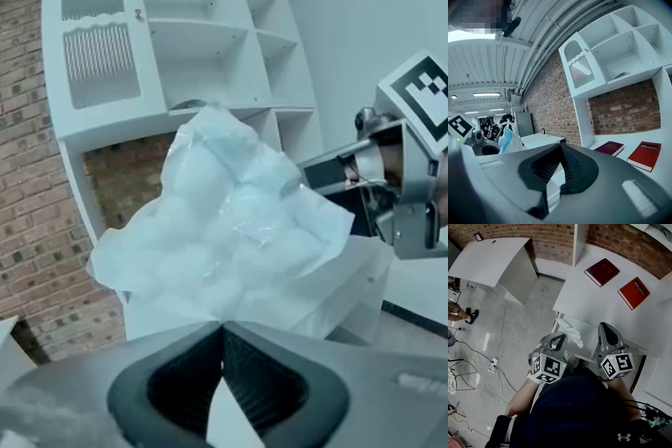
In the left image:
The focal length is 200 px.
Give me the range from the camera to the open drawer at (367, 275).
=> 0.529 meters
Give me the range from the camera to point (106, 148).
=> 0.680 meters
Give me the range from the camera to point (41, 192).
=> 0.587 meters
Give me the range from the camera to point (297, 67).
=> 0.743 meters
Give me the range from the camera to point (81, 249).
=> 0.707 meters
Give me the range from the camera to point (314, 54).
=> 0.773 meters
